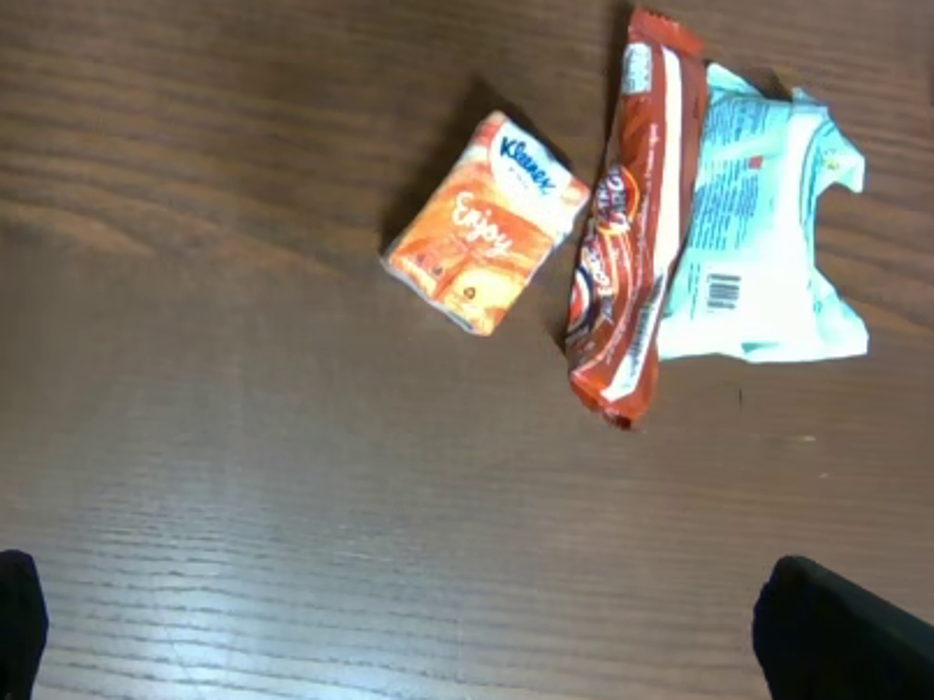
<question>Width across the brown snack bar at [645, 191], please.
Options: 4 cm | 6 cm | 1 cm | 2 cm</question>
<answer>4 cm</answer>
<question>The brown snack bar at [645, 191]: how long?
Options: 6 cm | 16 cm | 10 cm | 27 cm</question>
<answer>16 cm</answer>
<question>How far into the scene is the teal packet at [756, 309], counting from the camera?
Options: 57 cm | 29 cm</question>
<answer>29 cm</answer>
